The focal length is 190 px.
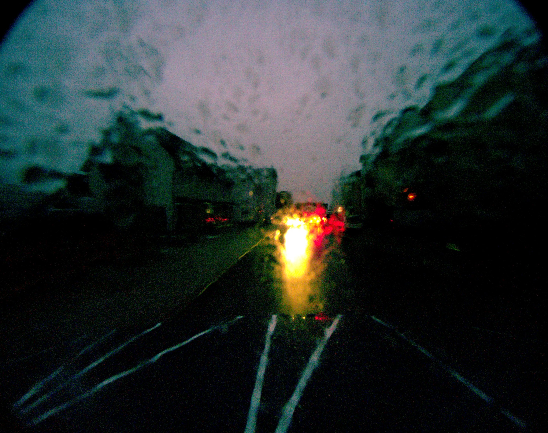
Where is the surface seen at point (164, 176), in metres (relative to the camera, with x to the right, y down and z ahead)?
(-11.23, -4.32, 19.53)

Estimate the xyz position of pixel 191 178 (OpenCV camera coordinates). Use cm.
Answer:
(-942, -451, 2179)

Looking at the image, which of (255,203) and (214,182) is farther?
(255,203)

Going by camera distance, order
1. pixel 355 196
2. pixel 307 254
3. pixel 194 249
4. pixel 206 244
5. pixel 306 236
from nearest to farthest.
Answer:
1. pixel 307 254
2. pixel 194 249
3. pixel 206 244
4. pixel 306 236
5. pixel 355 196

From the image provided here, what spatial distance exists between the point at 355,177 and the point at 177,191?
26.5 metres

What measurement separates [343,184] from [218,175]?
56.6ft

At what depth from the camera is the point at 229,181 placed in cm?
3021

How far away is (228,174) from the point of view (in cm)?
3125

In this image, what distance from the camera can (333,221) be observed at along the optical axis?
98.9 ft

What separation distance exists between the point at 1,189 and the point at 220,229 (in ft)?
56.2

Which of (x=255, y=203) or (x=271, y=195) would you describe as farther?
(x=271, y=195)

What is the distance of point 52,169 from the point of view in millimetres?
46382

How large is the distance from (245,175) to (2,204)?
31546 millimetres

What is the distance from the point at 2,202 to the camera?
27.3ft

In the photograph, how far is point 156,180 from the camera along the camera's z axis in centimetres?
1981

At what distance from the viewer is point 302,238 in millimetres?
15349

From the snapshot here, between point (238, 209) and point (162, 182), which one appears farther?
point (238, 209)

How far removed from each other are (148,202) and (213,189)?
27.2 feet

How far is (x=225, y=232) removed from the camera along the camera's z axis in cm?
2080

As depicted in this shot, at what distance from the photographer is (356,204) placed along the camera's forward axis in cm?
3010

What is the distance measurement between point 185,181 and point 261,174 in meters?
21.7

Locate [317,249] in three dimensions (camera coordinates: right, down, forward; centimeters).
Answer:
(222, 163, 1013)

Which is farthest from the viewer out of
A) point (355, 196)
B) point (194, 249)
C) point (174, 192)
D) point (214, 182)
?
point (355, 196)
